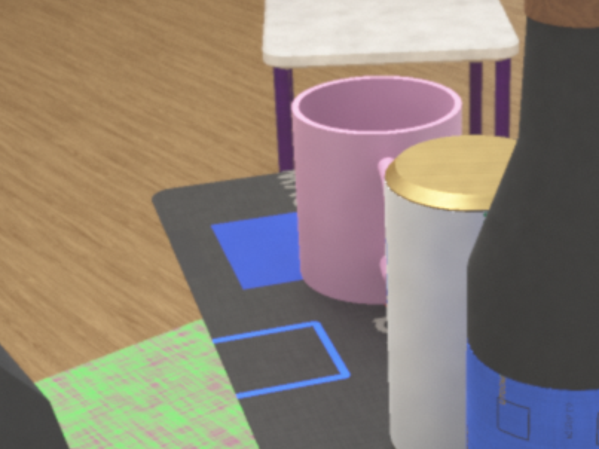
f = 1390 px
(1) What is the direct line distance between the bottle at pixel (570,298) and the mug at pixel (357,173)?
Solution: 285 millimeters
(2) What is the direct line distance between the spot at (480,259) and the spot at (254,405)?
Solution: 230 millimeters
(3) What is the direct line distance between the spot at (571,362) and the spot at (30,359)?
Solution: 2066 millimeters
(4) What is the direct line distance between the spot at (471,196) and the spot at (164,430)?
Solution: 180 millimeters
